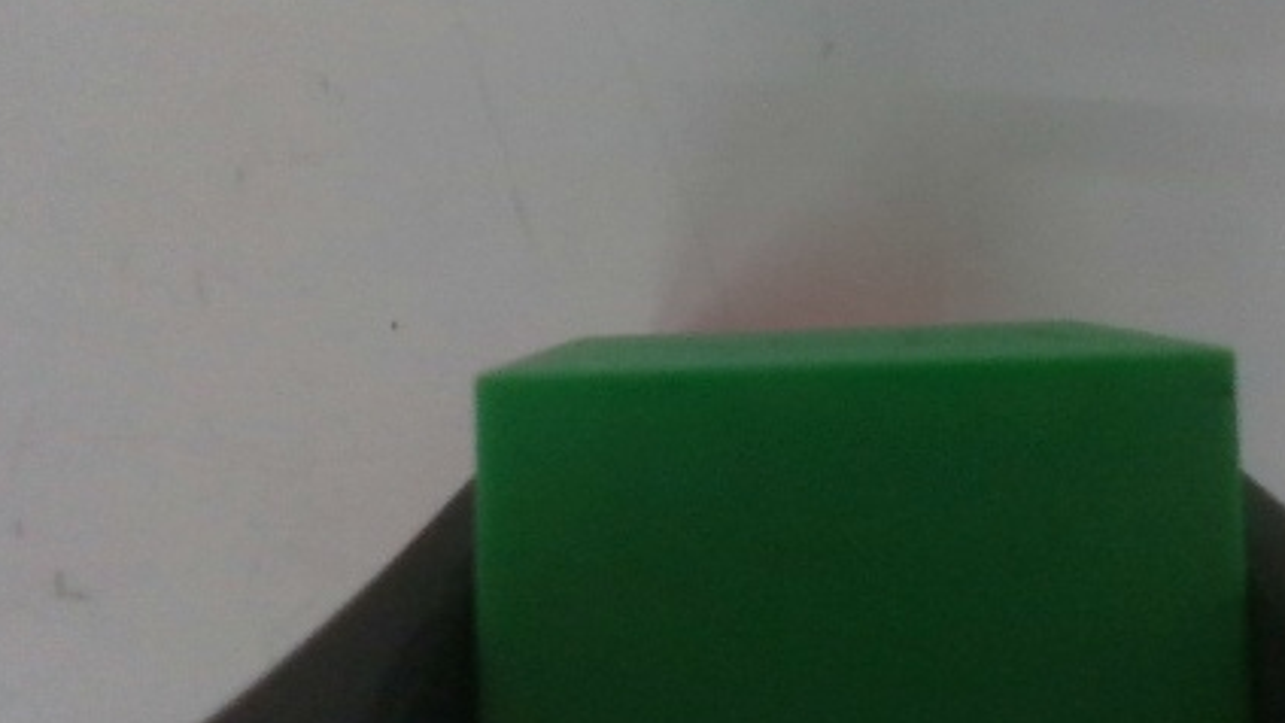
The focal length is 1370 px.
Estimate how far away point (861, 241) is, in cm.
22.2
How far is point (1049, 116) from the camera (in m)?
0.227
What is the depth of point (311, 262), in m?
0.217
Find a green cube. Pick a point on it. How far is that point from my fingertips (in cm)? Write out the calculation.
Where the fingertips would meet: pixel (866, 550), depth ≈ 11.9 cm
Green cube: pixel (858, 542), depth ≈ 9.5 cm
Forward = object depth − fingertip depth = 9.5 − 11.9 = -2.4 cm
Right of the fingertips ≈ -0.1 cm
Down from the fingertips ≈ -0.6 cm
Total distance = √(forward² + right² + down²) = √((-2.4)² + (-0.1)² + (-0.6)²) = 2.5 cm
